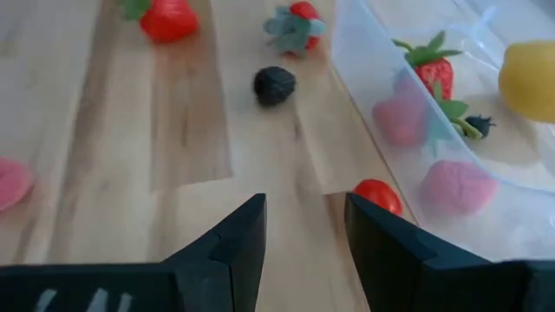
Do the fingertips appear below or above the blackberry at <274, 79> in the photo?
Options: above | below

below

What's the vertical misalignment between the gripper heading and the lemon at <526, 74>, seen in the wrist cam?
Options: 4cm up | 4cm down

4cm up

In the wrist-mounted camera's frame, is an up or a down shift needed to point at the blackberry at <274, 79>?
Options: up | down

up

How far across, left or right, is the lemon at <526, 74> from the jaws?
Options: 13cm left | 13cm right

13cm right

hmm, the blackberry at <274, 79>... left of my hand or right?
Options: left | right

left

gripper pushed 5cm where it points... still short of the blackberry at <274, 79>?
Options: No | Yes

Yes

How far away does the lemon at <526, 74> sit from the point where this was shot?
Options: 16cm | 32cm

16cm

